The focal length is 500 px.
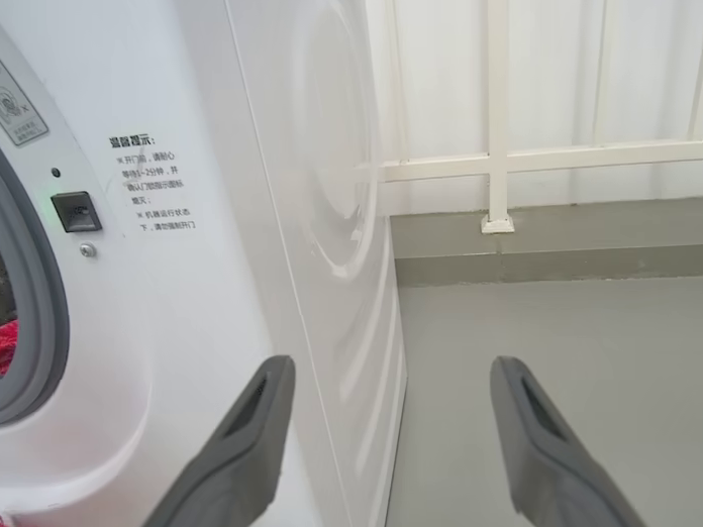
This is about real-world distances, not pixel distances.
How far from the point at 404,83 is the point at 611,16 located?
1.539ft

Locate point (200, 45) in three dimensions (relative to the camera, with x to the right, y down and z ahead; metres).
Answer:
(-0.066, -0.095, 0.235)

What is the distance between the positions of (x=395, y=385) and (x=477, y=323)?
33.8 cm

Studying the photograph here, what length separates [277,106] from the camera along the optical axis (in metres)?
0.315

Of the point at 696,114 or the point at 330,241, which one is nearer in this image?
the point at 330,241

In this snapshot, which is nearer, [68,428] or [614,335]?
[68,428]

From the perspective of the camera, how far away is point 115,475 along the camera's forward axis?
36.2 cm

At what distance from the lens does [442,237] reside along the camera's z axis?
4.030 ft

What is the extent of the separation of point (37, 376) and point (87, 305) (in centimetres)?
8.6

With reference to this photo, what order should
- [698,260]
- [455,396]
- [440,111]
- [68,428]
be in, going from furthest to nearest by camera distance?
[440,111] → [698,260] → [455,396] → [68,428]

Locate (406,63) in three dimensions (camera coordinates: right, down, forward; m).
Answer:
(0.132, -0.472, 1.241)

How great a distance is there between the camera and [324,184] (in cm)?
40.9

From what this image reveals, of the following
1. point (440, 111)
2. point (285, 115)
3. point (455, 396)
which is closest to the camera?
point (285, 115)

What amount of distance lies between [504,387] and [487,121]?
44.41 inches

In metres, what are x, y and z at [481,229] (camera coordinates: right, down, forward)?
(0.320, -0.082, 1.230)

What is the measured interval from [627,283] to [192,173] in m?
1.053

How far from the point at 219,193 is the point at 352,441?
289mm

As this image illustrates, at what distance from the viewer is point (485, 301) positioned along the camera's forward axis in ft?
3.514

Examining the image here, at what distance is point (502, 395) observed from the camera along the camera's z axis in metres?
0.095

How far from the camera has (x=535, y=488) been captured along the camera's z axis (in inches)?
3.00

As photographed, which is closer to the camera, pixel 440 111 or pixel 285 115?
pixel 285 115

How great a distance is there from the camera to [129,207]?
0.258 meters

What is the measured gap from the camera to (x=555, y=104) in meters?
1.222
